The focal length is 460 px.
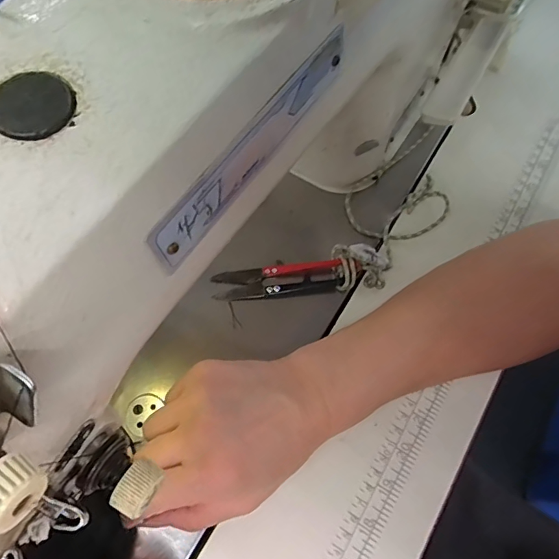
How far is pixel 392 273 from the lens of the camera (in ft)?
1.129

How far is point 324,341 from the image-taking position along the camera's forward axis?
0.963ft

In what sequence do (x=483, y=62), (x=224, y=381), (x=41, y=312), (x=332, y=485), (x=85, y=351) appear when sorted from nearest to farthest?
(x=41, y=312), (x=85, y=351), (x=224, y=381), (x=332, y=485), (x=483, y=62)

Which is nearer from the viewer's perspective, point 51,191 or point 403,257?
point 51,191

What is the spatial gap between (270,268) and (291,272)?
0.62 inches

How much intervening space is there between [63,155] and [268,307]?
0.740ft

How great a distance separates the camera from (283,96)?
0.507 feet

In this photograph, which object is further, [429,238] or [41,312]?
[429,238]

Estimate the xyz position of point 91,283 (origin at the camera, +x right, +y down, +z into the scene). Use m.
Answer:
(-0.050, 0.001, 0.123)

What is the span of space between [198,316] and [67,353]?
0.662 ft

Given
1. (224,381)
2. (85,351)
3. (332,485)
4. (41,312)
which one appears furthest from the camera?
(332,485)

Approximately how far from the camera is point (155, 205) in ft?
0.423

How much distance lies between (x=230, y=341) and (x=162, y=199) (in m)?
0.207

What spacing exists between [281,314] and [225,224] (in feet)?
0.552

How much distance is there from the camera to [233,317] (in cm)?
32.9

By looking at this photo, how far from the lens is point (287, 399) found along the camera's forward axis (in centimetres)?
26.5

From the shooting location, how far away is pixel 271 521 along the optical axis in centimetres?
28.5

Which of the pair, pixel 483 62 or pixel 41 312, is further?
pixel 483 62

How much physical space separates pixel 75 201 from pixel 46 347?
0.127 ft

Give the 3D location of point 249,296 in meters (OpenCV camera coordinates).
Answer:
(-0.021, 0.012, 0.333)

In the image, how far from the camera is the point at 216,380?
10.37 inches

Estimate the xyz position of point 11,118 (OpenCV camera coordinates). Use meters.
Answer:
(-0.068, -0.041, 0.119)

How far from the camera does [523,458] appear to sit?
0.911 metres
